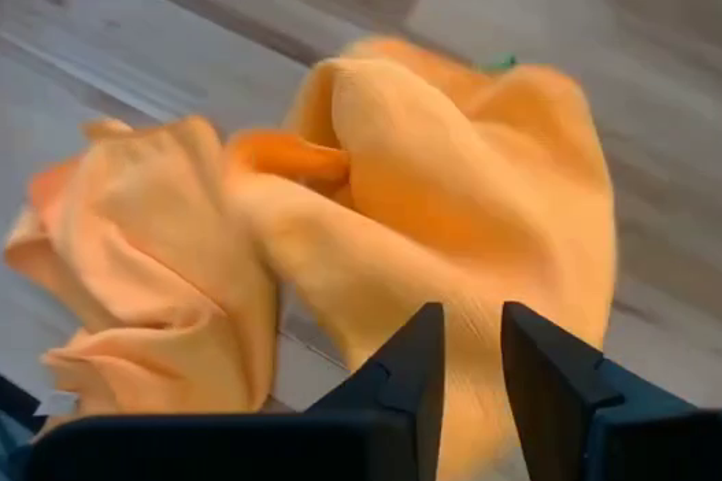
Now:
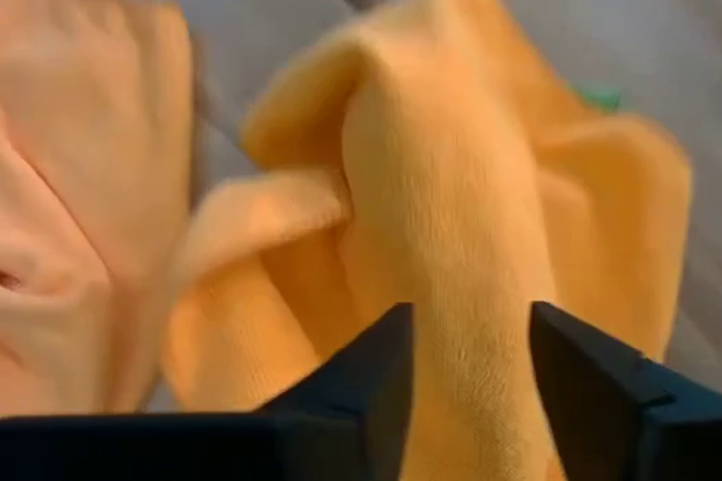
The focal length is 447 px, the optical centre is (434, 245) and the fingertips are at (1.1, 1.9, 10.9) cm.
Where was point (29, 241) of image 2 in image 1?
[166, 301]
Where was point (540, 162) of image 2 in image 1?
[472, 119]
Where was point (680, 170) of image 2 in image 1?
[573, 89]
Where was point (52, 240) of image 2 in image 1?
[180, 297]
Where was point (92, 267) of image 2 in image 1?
[210, 305]
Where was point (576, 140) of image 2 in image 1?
[490, 97]
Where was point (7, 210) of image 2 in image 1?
[145, 287]
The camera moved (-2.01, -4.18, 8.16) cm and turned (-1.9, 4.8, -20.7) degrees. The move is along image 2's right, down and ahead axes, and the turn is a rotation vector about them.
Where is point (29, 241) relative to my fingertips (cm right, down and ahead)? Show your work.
Same point in image 1: (166, 301)
Lens distortion: small
Without the rotation = (166, 301) rotated by (1.9, -4.8, 20.7) degrees = (113, 178)
Parallax in x = 113 - 29 = 84 px
Pixels from centre = 113 - 434 = -321 px
Depth = (focal length * move right - pixels from centre * move ahead) / parallax = (447 * (-2.01) - (-321) * 8.16) / 84 = (-898.47 - (-2619.36)) / 84 = 1720.89 / 84 = 20.5 cm
Right of the camera: about -18.9 cm
Down from the camera: about -0.2 cm
From the fingertips = (right, down, depth) - fingertips = (-18.9, -0.2, 20.5) - (1.1, 1.9, 10.9) = (-20.0, -2.1, 9.6) cm
Would closing now pinch that exact spot? no
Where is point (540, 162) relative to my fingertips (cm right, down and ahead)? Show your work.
Same point in image 1: (472, 119)
Lens distortion: small
Without the rotation = (472, 119) rotated by (1.9, -4.8, 20.7) degrees = (480, 119)
Parallax in x = 480 - 540 = -60 px
Pixels from centre = 480 - 434 = 46 px
Depth = (focal length * move right - pixels from centre * move ahead) / parallax = (447 * (-2.01) - 46 * 8.16) / (-60) = (-898.47 - 375.36) / (-60) = -1273.83 / (-60) = 21.2 cm
Right of the camera = (x - centre x) * depth / focal length = (540 - 434) * 21.2 / 447 = 5.0 cm
Down from the camera = (y - centre y) * depth / focal length = (162 - 245) * 21.2 / 447 = -3.9 cm
From the fingertips = (right, down, depth) - fingertips = (5.0, -3.9, 21.2) - (1.1, 1.9, 10.9) = (3.9, -5.8, 10.3) cm
Would closing now pinch that exact spot? no
